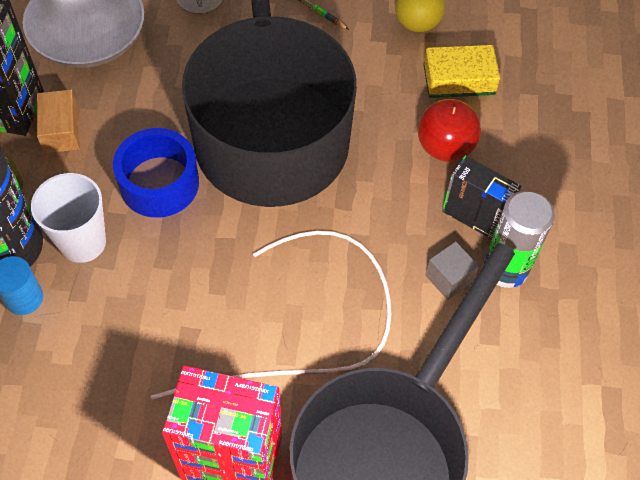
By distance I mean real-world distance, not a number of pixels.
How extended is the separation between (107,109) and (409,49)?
0.403 m

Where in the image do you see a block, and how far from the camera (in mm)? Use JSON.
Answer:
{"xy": [57, 121], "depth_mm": 1149}

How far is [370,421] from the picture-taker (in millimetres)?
1010

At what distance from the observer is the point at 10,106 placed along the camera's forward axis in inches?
44.52

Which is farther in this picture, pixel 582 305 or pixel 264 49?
pixel 264 49

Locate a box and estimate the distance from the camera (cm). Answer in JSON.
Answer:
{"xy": [223, 427], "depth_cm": 84.4}

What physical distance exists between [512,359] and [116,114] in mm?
574

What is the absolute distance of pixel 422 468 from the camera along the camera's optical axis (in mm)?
986

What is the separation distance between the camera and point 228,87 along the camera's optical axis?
1.214 m

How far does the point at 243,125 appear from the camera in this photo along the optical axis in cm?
119.3

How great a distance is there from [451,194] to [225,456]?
419 mm

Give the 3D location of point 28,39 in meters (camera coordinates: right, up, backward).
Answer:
(-0.370, 0.255, -1.207)

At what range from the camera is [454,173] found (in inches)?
42.03

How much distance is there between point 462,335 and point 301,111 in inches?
15.66

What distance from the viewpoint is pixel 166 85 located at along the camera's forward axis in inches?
48.28

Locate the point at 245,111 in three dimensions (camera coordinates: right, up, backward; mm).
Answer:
(-94, 163, -1204)

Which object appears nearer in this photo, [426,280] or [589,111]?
[426,280]

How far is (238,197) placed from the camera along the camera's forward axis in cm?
113.6

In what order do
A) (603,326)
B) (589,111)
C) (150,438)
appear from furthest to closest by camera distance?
(589,111) → (603,326) → (150,438)
